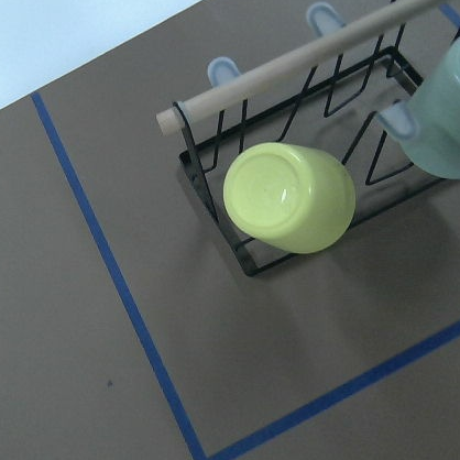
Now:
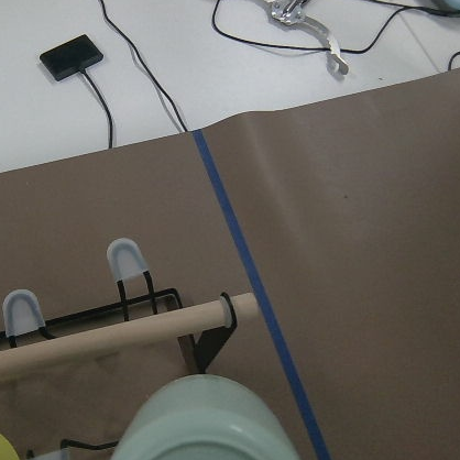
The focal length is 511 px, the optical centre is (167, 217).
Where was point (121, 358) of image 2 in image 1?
[357, 117]
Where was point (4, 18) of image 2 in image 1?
out of view
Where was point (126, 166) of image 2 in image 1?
out of view
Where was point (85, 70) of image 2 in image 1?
out of view
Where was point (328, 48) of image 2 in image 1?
out of view
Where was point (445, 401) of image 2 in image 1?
out of view
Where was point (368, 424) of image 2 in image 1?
out of view
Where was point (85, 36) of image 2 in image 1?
out of view
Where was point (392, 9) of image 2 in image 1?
out of view
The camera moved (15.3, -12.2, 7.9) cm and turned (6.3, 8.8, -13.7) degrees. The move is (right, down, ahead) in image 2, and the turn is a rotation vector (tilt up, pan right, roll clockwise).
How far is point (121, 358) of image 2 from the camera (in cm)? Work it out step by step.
Same point in image 1: (357, 117)
Lens distortion: small
With the camera's turn undone = (357, 117) rotated by (-6.3, -8.8, 13.7) degrees = (281, 213)
Disparity in x = 281 - 121 = 160 px
Pixels from centre = 281 - 167 = 114 px
Depth = (focal length × move right - pixels from centre × move ahead) / disparity = (511 × 15.3 - 114 × 7.9) / 160 = (7818.3 - 900.6) / 160 = 6917.7 / 160 = 43.2 cm
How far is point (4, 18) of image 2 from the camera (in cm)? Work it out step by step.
Same point in image 1: out of view, so can't triangulate
Estimated depth ≈ 72.9 cm
